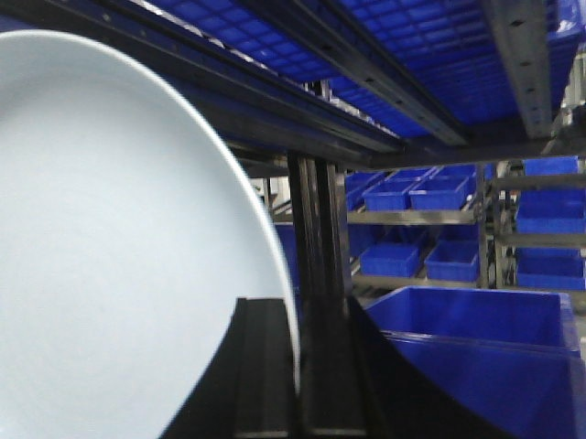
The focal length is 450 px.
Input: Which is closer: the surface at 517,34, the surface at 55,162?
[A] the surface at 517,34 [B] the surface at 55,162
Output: [B] the surface at 55,162
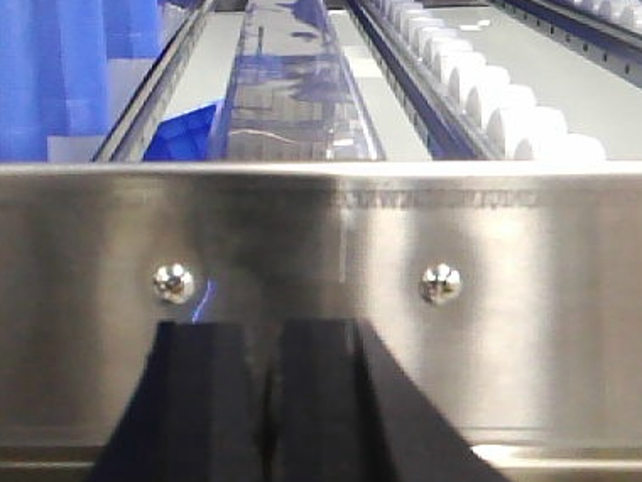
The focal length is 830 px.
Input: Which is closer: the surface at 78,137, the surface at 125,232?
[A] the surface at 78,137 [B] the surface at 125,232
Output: [B] the surface at 125,232
